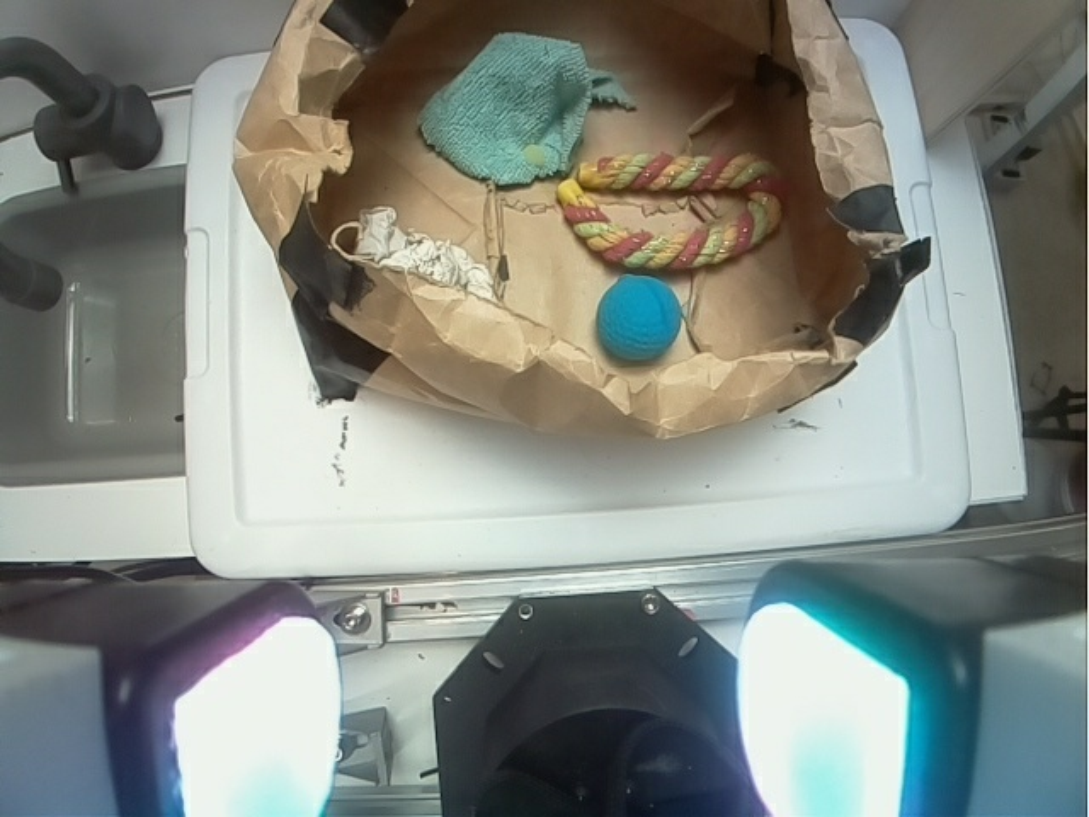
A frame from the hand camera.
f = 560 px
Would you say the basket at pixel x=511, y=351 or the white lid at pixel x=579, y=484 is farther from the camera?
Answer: The white lid
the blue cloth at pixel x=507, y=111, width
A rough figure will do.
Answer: About 0.08m
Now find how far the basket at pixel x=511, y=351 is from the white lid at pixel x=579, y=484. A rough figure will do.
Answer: About 0.12m
